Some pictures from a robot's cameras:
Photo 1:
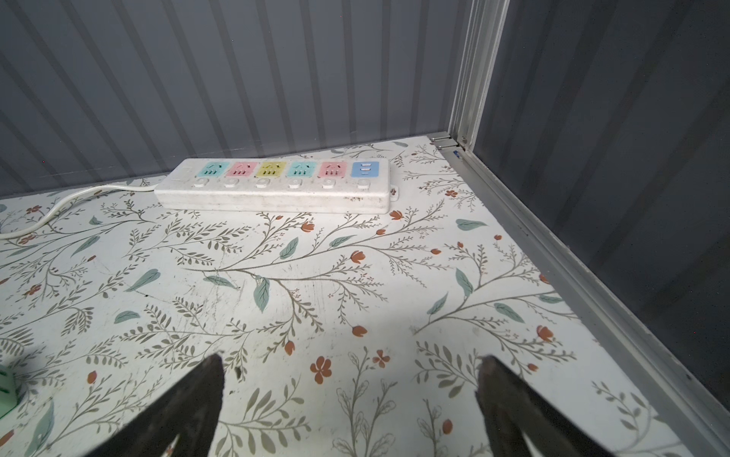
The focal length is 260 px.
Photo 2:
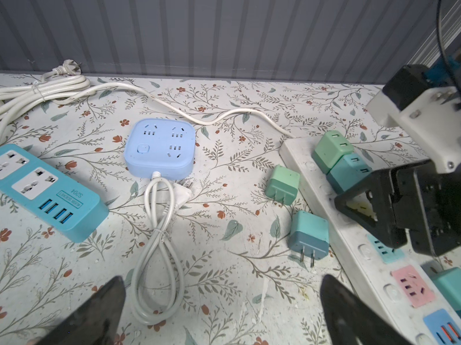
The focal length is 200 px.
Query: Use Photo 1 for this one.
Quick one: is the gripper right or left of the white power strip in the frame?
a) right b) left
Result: a
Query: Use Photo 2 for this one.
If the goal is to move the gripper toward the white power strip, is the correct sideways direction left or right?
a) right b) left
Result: a
